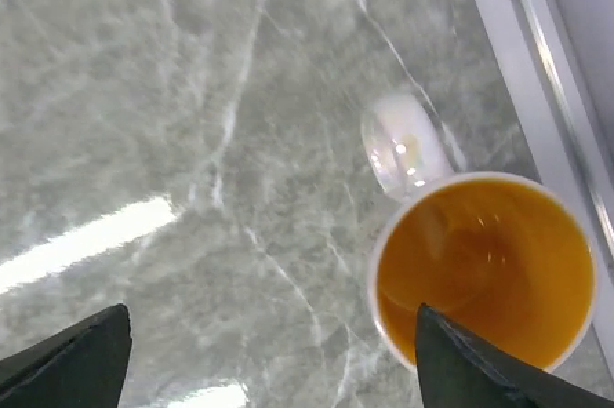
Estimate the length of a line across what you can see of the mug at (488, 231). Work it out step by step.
Physical span ≈ 7.7 cm
Opposite edges: (379, 235), (583, 228)
Span in pixels = sqrt((583 - 379)^2 + (235 - 228)^2) = 204 px
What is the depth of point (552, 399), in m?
0.083
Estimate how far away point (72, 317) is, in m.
0.346
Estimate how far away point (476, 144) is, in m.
0.318
